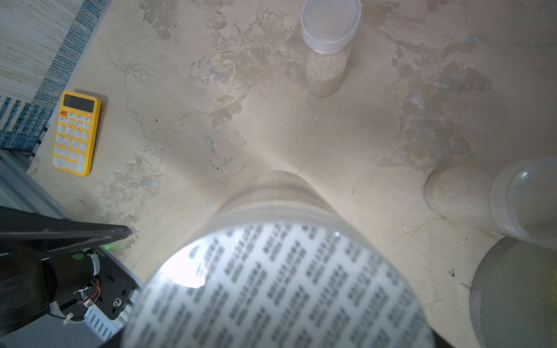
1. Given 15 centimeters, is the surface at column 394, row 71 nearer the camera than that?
no
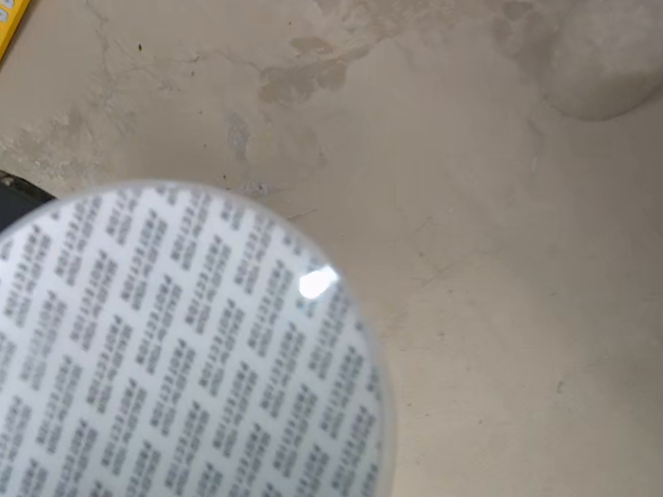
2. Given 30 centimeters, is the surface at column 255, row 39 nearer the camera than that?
no
